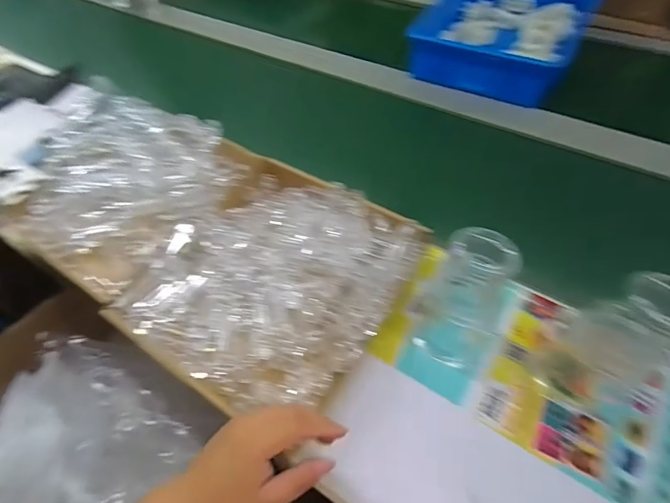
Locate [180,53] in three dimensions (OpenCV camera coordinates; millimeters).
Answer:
(-448, -570, 1161)

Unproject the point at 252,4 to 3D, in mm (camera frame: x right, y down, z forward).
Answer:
(-300, -890, 1469)

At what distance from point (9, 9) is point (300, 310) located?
6.336 feet

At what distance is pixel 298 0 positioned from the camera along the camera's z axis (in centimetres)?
139.6

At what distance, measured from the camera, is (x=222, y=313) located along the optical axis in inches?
18.63

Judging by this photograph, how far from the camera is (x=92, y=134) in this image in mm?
638

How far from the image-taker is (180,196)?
57.6 cm

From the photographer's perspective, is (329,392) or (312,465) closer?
(312,465)

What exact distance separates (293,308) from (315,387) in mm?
92

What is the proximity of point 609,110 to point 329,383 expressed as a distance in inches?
49.76

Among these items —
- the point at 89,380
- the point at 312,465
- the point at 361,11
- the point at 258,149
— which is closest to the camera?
the point at 312,465

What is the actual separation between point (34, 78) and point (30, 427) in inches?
29.53

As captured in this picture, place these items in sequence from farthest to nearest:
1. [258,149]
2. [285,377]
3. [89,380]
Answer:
[258,149]
[89,380]
[285,377]

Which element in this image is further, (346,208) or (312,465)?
(346,208)

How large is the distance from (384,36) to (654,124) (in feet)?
2.70

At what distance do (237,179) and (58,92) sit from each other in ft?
1.90

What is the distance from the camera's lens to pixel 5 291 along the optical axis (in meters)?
1.10

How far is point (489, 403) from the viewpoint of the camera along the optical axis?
46.4 centimetres

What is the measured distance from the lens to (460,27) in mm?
910

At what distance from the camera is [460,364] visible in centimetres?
47.5

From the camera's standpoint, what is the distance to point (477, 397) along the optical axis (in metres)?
0.47

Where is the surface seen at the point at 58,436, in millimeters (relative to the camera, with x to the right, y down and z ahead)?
(-400, 268, 567)

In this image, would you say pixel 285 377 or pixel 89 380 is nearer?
pixel 285 377
